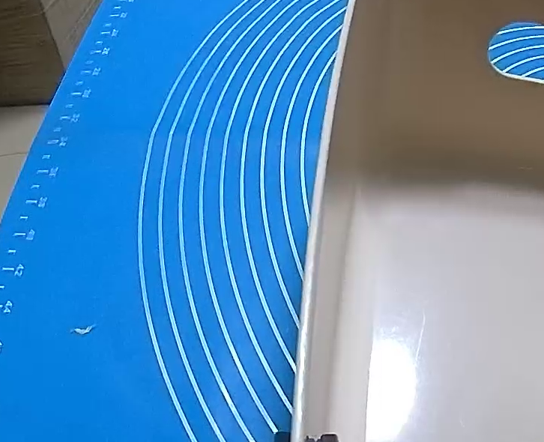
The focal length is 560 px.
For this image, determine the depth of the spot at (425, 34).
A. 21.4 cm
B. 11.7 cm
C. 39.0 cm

A. 21.4 cm

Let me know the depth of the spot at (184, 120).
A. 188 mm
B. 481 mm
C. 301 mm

C. 301 mm

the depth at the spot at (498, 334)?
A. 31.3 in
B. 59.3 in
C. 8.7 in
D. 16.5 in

C. 8.7 in

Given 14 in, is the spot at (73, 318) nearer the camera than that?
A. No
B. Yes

B. Yes

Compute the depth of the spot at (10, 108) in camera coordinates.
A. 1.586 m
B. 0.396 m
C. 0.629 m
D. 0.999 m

D. 0.999 m

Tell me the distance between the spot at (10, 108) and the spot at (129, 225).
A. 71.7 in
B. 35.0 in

B. 35.0 in

